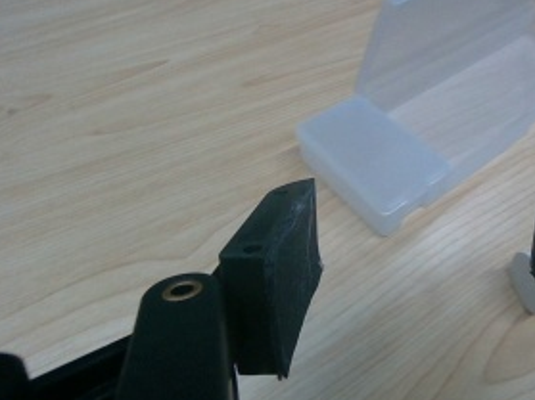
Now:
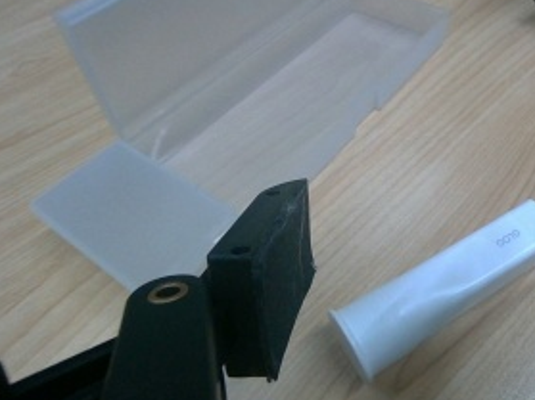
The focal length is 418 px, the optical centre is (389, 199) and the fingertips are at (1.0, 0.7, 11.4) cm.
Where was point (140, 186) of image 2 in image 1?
[377, 130]
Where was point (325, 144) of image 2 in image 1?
[505, 133]
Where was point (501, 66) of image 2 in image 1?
out of view
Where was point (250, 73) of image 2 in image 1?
[444, 66]
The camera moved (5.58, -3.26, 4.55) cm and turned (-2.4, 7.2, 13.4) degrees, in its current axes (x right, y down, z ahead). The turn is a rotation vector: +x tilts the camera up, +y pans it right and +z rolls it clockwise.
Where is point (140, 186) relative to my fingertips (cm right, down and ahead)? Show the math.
Same point in image 1: (377, 130)
Lens distortion: small
Corrected for the turn = (377, 130) rotated by (2.4, -7.2, -13.4) degrees = (306, 122)
Disparity in x = 306 − 140 = 166 px
Pixels from centre = 306 − 389 = -83 px
Depth = (focal length × move right − pixels from centre × move ahead) ÷ disparity = (418 × 5.58 − (-83) × 4.55) ÷ 166 = (2332.44 − (-377.65)) ÷ 166 = 2710.09 ÷ 166 = 16.3 cm
Right of the camera = (x − centre x) × depth ÷ focal length = (140 − 389) × 16.3 ÷ 418 = -9.7 cm
Down from the camera = (y − centre y) × depth ÷ focal length = (186 − 199) × 16.3 ÷ 418 = -0.5 cm
From the fingertips = (right, down, depth) − fingertips = (-9.7, -0.5, 16.3) − (1.0, 0.7, 11.4) = (-10.7, -1.2, 4.9) cm
Is that point where the fingertips would close? no
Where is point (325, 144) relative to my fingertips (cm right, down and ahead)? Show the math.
Same point in image 1: (505, 133)
Lens distortion: small
Corrected for the turn = (505, 133) rotated by (2.4, -7.2, -13.4) degrees = (431, 98)
Disparity in x = 431 − 325 = 106 px
Pixels from centre = 431 − 389 = 42 px
Depth = (focal length × move right − pixels from centre × move ahead) ÷ disparity = (418 × 5.58 − 42 × 4.55) ÷ 106 = (2332.44 − 191.1) ÷ 106 = 2141.34 ÷ 106 = 20.2 cm
Right of the camera = (x − centre x) × depth ÷ focal length = (325 − 389) × 20.2 ÷ 418 = -3.1 cm
Down from the camera = (y − centre y) × depth ÷ focal length = (144 − 199) × 20.2 ÷ 418 = -2.7 cm
From the fingertips = (right, down, depth) − fingertips = (-3.1, -2.7, 20.2) − (1.0, 0.7, 11.4) = (-4.1, -3.4, 8.8) cm
Is that point where the fingertips would close? no
